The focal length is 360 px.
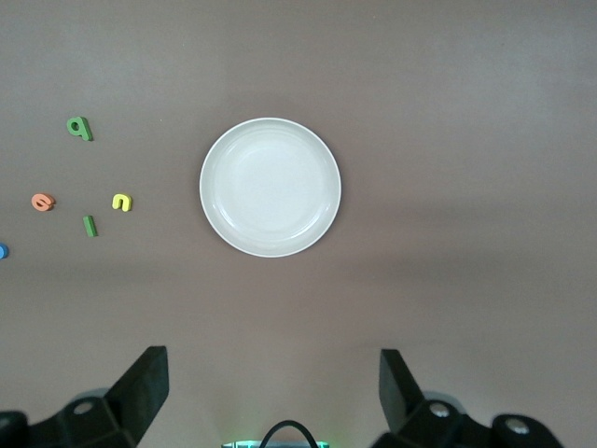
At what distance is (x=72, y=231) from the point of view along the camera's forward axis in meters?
0.543

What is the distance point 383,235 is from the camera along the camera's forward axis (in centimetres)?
55.3

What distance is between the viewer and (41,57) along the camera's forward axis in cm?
47.6

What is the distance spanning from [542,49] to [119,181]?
62.0 cm

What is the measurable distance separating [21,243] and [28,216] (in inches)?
1.82

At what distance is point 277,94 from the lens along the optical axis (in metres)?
0.496

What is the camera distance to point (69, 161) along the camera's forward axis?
51.4cm

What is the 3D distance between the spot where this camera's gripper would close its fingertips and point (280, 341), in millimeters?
456

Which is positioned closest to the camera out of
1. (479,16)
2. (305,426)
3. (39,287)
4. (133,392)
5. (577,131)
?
(133,392)

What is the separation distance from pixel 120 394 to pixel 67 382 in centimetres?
64.5

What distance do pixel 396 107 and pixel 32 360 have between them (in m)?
0.712

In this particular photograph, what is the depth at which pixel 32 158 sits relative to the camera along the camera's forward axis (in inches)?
20.15

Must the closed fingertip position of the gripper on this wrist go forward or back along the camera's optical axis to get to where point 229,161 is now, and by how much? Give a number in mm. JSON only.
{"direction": "forward", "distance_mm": 349}

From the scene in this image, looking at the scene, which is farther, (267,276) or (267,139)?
(267,276)

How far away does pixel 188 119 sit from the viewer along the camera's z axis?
503 millimetres

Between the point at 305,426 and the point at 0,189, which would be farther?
the point at 305,426

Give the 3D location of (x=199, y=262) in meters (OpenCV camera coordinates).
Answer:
(-0.158, 0.058, 0.562)

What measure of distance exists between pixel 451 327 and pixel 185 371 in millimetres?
456

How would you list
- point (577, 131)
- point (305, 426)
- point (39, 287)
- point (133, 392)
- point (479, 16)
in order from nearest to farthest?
point (133, 392)
point (479, 16)
point (577, 131)
point (39, 287)
point (305, 426)

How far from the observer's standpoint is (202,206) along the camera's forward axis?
511mm

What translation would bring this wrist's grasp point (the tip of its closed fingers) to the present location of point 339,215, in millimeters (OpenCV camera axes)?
(68, -75, 379)

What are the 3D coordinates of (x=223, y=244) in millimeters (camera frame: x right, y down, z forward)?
(-119, 29, 554)

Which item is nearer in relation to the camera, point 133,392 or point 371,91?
point 133,392

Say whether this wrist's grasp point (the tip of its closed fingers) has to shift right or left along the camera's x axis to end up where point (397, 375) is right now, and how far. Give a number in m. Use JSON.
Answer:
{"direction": "right", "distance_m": 0.044}

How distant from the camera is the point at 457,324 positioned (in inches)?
23.46

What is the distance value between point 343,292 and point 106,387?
17.42 inches

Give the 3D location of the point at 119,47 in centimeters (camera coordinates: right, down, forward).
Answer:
(-24.1, -23.7, 47.5)
